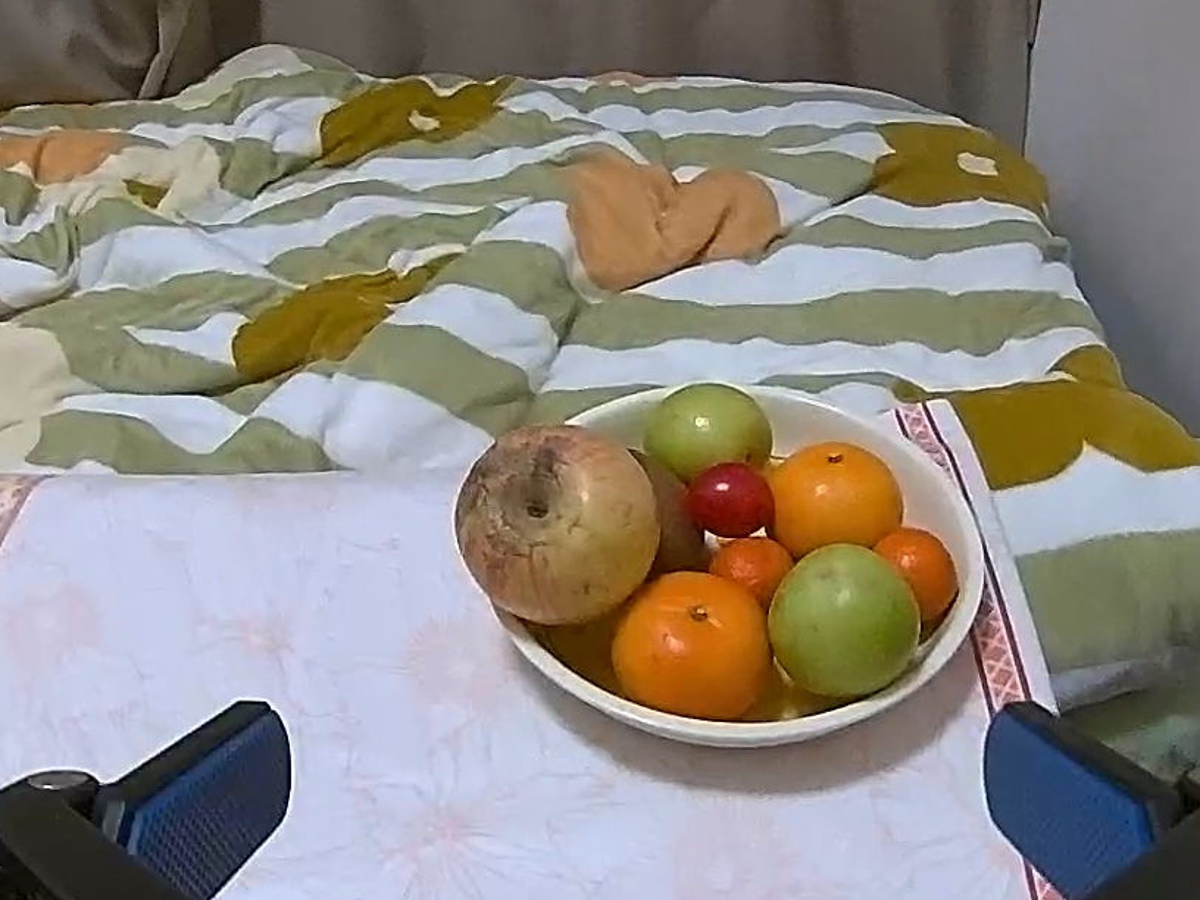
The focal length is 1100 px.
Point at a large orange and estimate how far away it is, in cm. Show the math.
Pixel: (690, 640)
Opposite edges: (615, 633), (770, 655)
Size in pixels = √((770 − 615)² + (655 − 633)²) = 157 px
Actual size ≈ 5.5 cm
Depth = focal length × actual size ÷ size in pixels = 1100 × 5.5 ÷ 157 = 38.5 cm
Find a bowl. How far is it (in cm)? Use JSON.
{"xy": [936, 508], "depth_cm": 45.7}
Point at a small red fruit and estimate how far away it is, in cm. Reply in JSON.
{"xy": [731, 500], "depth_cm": 43.1}
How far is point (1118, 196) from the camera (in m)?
1.159
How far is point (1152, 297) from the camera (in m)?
1.105
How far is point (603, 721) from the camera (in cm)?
40.6
